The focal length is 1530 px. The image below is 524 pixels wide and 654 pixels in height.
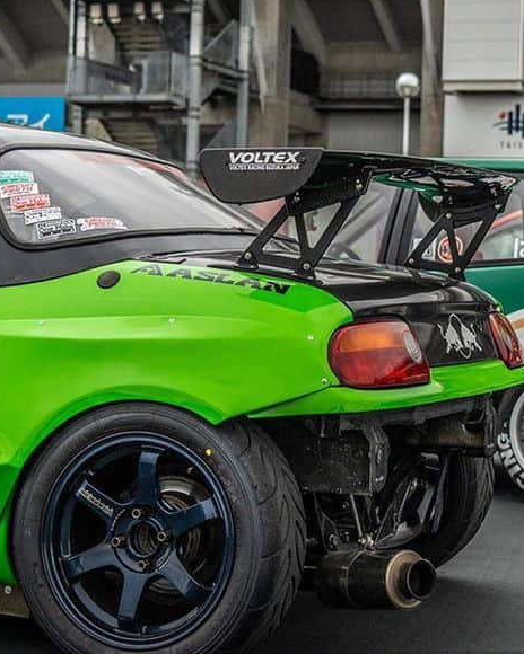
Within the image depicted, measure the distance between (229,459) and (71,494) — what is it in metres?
0.48

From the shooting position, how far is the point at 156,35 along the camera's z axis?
39799 mm

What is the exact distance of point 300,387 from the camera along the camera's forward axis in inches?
167

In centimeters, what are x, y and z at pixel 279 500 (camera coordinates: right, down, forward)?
(5, 47, 424)

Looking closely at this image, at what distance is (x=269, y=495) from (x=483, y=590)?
1.81 meters

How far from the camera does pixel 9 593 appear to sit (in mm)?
4575

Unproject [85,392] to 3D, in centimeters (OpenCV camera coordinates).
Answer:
(-50, 18, 440)

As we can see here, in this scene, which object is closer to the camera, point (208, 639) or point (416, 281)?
point (208, 639)

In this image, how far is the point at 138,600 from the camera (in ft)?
14.2

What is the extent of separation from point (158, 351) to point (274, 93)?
38347mm

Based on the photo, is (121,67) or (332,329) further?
(121,67)

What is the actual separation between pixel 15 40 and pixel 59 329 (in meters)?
47.3

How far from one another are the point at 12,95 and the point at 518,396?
4453cm

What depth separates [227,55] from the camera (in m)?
40.4

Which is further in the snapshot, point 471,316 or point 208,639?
point 471,316

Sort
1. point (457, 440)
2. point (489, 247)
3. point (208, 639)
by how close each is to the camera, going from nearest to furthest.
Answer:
point (208, 639) < point (457, 440) < point (489, 247)

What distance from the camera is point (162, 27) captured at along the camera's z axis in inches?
1556

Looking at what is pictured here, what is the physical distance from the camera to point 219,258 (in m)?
4.76

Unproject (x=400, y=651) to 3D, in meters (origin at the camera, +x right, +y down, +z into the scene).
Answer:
(0.44, 1.02, 4.84)

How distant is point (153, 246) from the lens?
4.88 meters

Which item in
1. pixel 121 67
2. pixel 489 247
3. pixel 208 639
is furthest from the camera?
pixel 121 67

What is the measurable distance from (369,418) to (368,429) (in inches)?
1.8

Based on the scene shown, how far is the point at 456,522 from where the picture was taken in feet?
18.0
